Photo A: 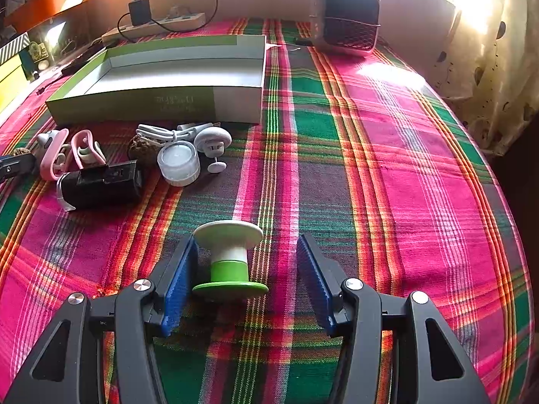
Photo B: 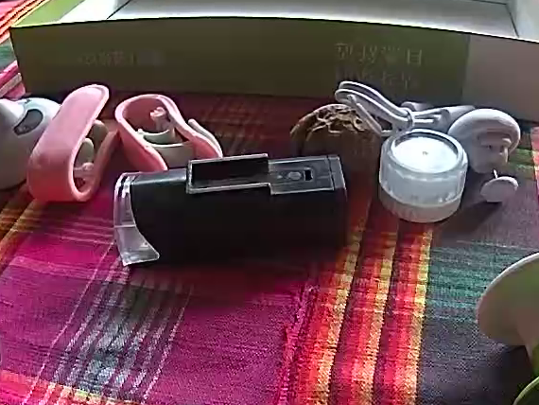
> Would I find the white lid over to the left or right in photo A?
left
